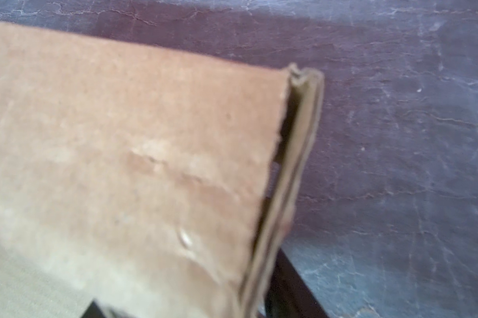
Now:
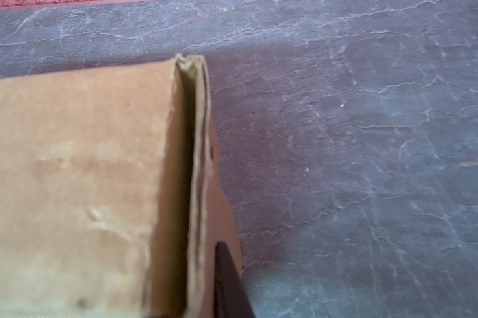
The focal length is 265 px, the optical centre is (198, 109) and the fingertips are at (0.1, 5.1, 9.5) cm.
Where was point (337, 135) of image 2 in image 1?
[405, 120]
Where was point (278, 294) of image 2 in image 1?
[308, 255]
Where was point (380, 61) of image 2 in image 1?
out of view
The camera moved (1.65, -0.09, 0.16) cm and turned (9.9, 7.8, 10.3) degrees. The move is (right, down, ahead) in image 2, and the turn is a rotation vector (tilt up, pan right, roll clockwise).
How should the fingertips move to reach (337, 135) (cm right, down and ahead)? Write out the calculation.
Same point in image 1: (405, 120)
Lens distortion: small
With the camera's turn undone = (405, 120) rotated by (-9.9, -7.8, -10.3) degrees = (357, 132)
Shift in x = 357 - 337 = 20 px
Pixels from centre = 357 - 198 = 159 px
Depth = (focal length · move right - pixels from centre · move ahead) / shift = (265 · 1.65 - 159 · 0.16) / 20 = (437.25 - 25.44) / 20 = 411.81 / 20 = 20.6 cm
Right of the camera ≈ 10.8 cm
Down from the camera ≈ 1.8 cm
Offset = (right, down, depth) - fingertips = (10.8, 1.8, 20.6) - (0.1, 5.1, 9.5) = (10.7, -3.3, 11.1) cm
Is that point where the fingertips would close? no
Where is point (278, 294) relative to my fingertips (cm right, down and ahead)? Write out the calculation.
Same point in image 1: (308, 255)
Lens distortion: small, but non-square pixels can throw off triangulation
Depth by eye ≈ 16.7 cm
Right of the camera ≈ 5.1 cm
Down from the camera ≈ 10.9 cm
Offset = (right, down, depth) - fingertips = (5.1, 10.9, 16.7) - (0.1, 5.1, 9.5) = (5.0, 5.8, 7.2) cm
Is that point where the fingertips would close? no
